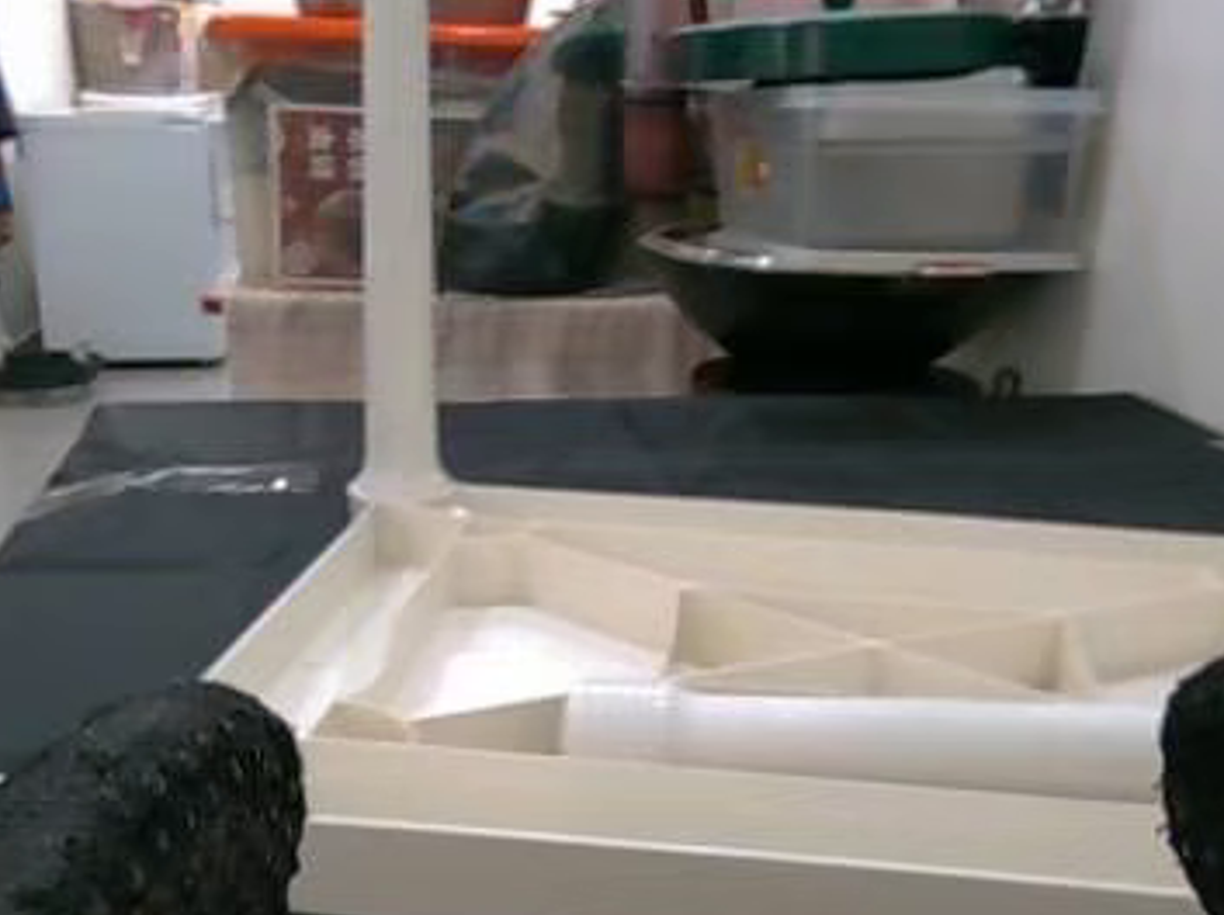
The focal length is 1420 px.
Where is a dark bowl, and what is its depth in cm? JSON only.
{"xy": [736, 296], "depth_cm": 108.5}
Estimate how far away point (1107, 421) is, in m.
0.975
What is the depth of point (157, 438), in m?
0.827
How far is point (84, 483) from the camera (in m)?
0.740
